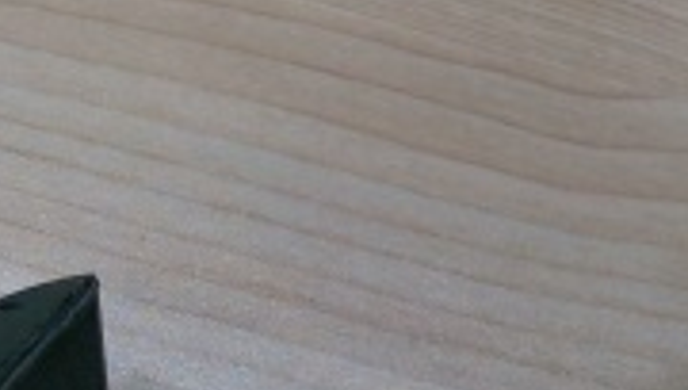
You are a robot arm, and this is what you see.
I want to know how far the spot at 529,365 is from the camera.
about 4.3 inches
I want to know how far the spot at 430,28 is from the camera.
about 5.5 inches
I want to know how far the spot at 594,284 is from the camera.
about 4.6 inches
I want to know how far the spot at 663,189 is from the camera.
about 4.9 inches
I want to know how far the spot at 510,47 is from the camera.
about 5.4 inches
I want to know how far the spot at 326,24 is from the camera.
about 5.5 inches
